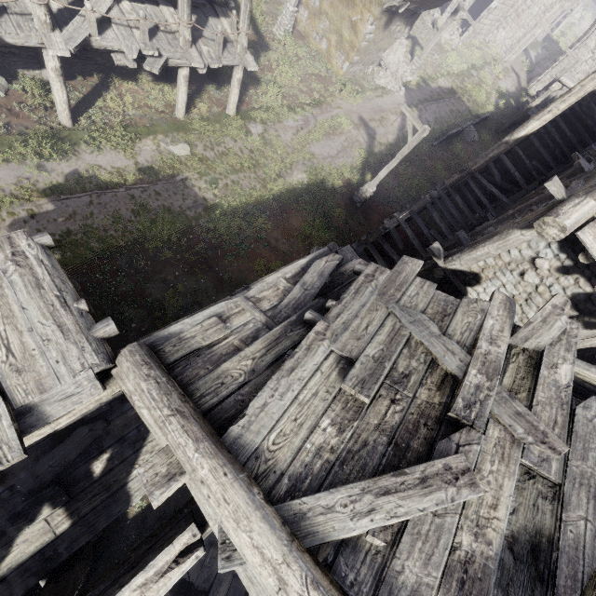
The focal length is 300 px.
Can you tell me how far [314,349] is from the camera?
410 centimetres

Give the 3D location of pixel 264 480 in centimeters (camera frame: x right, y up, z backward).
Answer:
(-35, -190, -309)

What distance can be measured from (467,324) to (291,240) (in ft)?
32.1

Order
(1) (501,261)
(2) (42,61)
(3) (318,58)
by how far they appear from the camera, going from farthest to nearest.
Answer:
(3) (318,58), (2) (42,61), (1) (501,261)

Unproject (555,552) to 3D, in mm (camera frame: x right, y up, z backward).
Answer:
(2344, -2319, -2713)

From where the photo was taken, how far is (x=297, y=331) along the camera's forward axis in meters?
4.63

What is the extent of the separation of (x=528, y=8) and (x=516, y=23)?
3.96 feet

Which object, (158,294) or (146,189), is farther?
(146,189)

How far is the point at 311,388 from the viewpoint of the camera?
377 centimetres

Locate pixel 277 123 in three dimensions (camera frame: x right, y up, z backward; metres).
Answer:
(-1.04, 9.07, -15.48)

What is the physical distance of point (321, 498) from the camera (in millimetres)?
2906

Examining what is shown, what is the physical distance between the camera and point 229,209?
12.2 meters

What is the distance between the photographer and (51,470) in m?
5.62

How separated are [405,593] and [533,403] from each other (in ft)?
8.30

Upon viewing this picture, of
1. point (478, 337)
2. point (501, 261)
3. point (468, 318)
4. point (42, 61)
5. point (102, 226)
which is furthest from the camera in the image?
point (42, 61)

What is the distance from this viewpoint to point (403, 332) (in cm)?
425

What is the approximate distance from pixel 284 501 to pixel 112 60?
1634cm

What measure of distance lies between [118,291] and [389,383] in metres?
9.04

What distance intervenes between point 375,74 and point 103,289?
23.0 meters

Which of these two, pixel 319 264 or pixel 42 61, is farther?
pixel 42 61

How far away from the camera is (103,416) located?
6305mm

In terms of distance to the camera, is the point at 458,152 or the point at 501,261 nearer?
the point at 501,261

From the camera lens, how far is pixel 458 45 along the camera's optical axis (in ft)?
92.2
